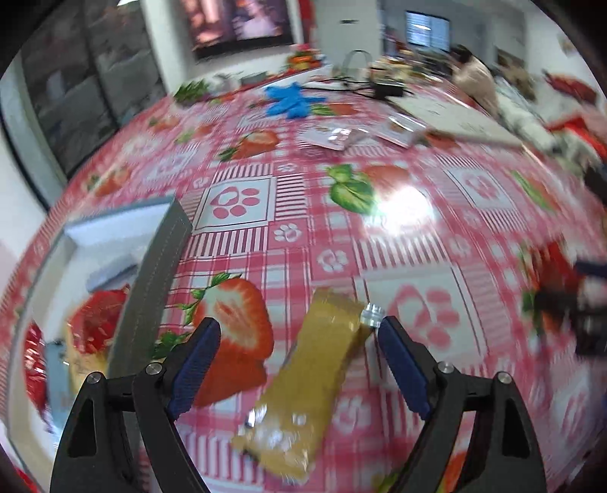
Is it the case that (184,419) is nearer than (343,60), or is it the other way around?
(184,419)

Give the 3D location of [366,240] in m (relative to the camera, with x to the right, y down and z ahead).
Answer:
(0.048, -0.013, 0.157)

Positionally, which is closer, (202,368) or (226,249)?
(202,368)

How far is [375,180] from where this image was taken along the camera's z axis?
19.9cm

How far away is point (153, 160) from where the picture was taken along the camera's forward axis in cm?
31.4

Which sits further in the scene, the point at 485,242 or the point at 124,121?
the point at 124,121

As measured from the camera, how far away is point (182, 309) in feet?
0.458

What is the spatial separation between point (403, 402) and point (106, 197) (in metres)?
0.432

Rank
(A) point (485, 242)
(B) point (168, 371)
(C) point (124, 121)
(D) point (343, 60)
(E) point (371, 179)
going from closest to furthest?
(B) point (168, 371)
(A) point (485, 242)
(E) point (371, 179)
(C) point (124, 121)
(D) point (343, 60)

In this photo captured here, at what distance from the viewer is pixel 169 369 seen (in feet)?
0.221

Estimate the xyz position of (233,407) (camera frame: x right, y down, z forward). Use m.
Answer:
(-0.033, 0.077, 0.101)

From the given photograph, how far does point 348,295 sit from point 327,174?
12.7 centimetres

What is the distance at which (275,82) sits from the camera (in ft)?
6.806

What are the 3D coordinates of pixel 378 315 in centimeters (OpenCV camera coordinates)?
(4.2, 2.9, 11.4)

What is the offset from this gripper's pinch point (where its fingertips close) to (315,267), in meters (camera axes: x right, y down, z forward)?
(0.011, -0.029, 0.018)

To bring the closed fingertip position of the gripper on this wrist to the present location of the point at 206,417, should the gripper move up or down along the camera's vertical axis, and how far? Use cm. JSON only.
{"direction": "down", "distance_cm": 5.0}

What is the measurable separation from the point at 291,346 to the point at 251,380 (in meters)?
0.031

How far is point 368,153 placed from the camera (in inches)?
9.09

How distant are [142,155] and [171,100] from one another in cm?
27.8

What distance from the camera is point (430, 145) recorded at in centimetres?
23.8

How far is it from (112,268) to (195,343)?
14.1 centimetres

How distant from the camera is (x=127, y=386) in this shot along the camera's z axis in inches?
2.27

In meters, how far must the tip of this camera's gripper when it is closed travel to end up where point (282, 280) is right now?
0.028

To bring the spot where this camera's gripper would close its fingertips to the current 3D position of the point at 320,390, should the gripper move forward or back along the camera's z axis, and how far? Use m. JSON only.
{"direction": "back", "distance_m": 0.041}

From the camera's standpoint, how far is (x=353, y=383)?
0.103 meters

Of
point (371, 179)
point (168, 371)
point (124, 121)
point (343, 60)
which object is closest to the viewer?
point (168, 371)

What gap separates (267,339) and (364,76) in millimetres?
1755
